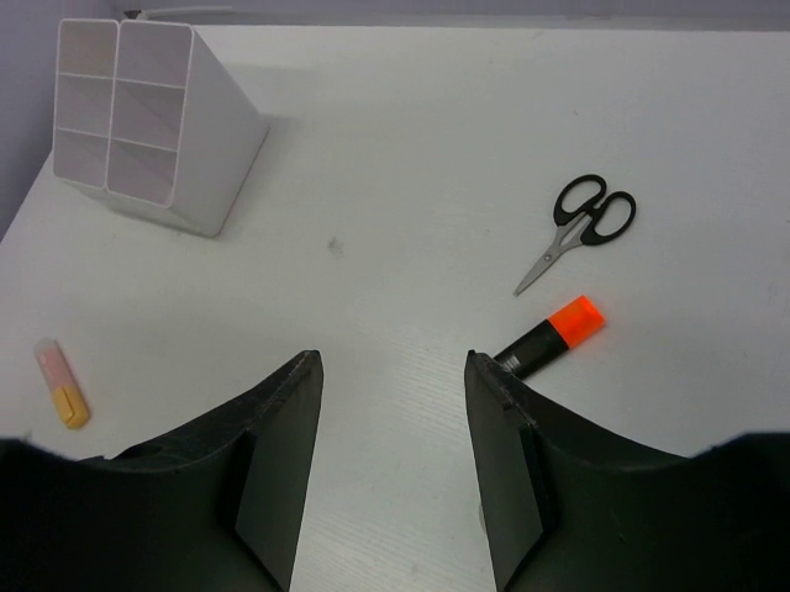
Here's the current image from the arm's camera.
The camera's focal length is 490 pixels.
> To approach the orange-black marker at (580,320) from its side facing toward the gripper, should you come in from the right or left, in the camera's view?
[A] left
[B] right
[A]
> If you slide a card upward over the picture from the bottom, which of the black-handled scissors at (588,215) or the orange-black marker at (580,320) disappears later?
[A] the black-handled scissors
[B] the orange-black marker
[A]
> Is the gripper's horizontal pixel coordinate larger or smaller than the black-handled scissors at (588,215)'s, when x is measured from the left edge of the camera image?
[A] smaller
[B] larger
[A]
